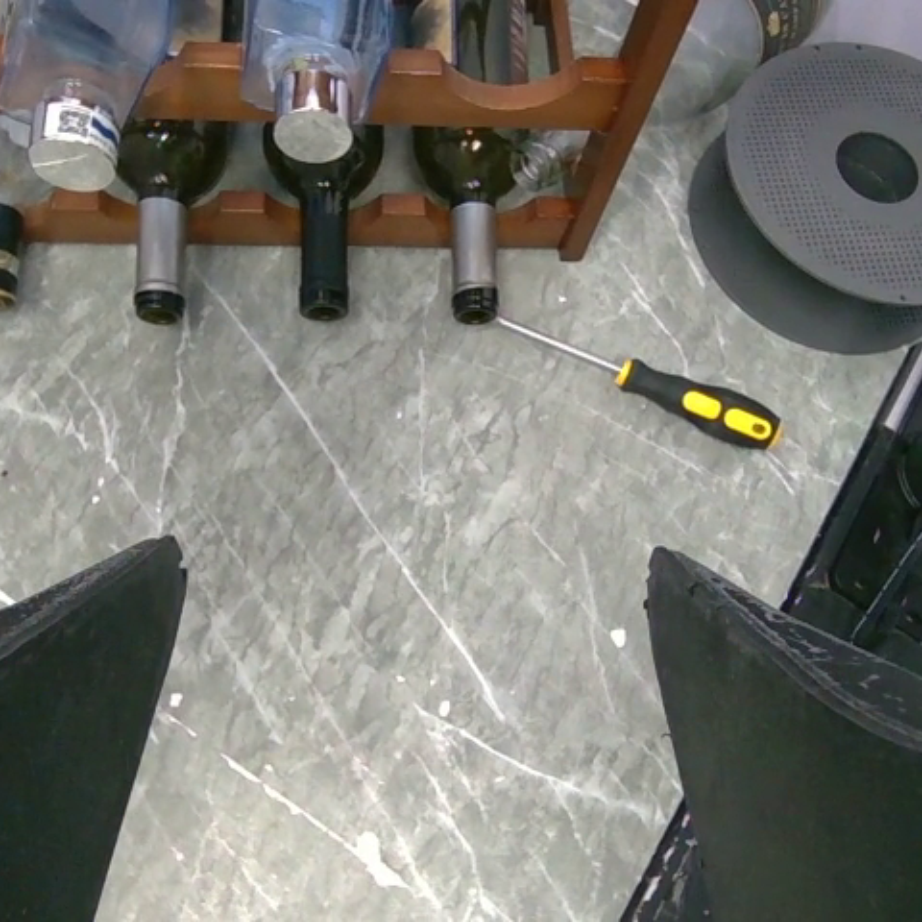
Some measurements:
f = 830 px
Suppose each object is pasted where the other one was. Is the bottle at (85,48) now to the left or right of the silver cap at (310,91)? right
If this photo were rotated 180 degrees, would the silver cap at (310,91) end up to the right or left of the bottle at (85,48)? left
